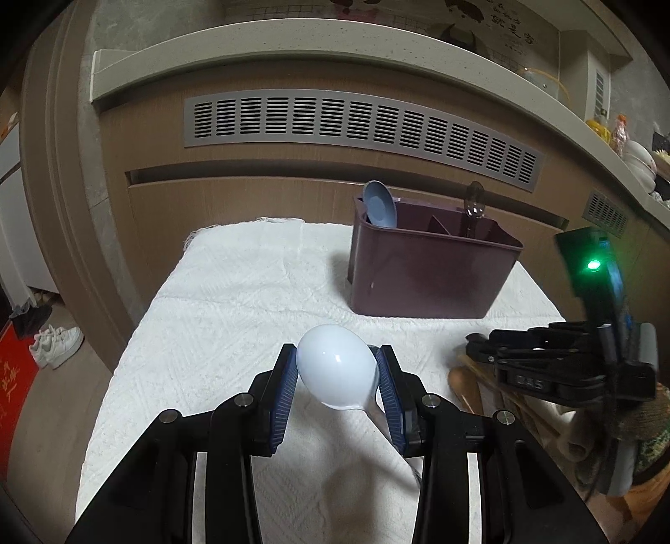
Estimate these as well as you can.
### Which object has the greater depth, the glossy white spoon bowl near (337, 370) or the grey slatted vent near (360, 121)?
The grey slatted vent is more distant.

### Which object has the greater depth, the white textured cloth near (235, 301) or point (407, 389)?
The white textured cloth near (235, 301) is more distant.

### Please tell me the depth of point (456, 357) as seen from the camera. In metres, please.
Depth: 0.230 metres.

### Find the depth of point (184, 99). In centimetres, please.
Approximately 25.2 centimetres.

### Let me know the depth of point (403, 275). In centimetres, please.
It's 23.3 centimetres away.

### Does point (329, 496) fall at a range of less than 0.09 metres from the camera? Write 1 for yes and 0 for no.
0

